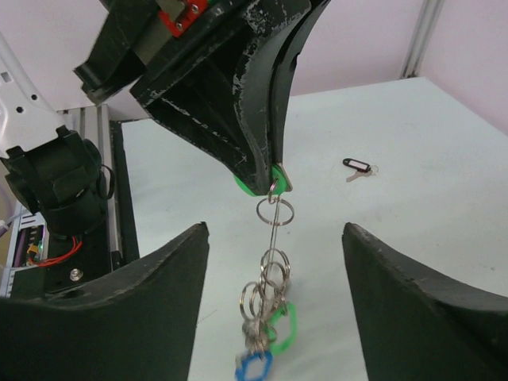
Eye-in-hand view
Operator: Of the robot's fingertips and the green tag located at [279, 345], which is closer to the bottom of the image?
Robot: The green tag located at [279, 345]
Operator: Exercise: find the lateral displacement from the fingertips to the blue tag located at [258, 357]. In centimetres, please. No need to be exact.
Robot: Left 2cm
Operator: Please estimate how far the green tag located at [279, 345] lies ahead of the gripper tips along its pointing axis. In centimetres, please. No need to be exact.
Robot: 2cm
